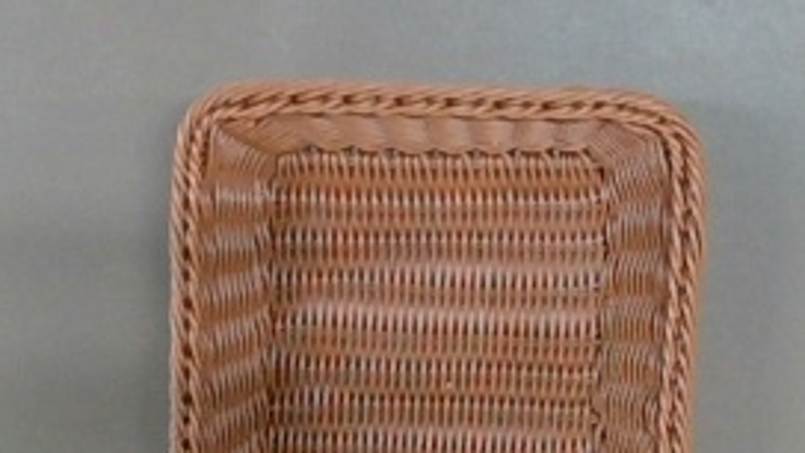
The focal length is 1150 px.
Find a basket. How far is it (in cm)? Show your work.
Position in the image: (439, 279)
Edges: (176, 431), (688, 444)
Span in the image = √((688 − 176)² + (444 − 431)²) = 512 px
True span ≈ 24.0 cm
Depth = focal length × true span ÷ span in the image = 1150 × 24.0 ÷ 512 = 53.9 cm
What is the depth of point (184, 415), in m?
0.534
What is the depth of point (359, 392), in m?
0.590
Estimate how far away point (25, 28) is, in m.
0.582
